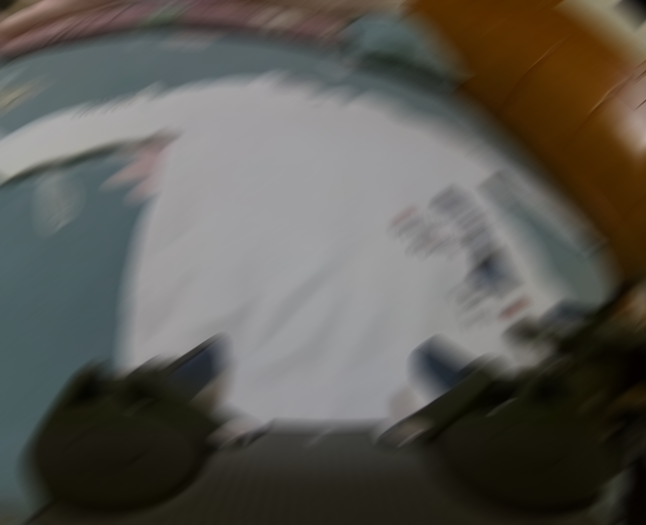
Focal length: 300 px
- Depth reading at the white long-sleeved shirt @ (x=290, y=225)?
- 0.220 meters
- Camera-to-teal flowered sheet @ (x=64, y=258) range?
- 0.143 meters
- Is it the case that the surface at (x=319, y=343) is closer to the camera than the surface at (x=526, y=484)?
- No
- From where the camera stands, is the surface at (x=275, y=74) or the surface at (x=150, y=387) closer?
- The surface at (x=150, y=387)
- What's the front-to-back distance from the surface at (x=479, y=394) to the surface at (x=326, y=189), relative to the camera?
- 0.191 meters
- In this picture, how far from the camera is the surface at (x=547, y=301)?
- 0.281 meters
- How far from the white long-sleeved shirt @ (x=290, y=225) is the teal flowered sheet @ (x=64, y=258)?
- 0.167 meters
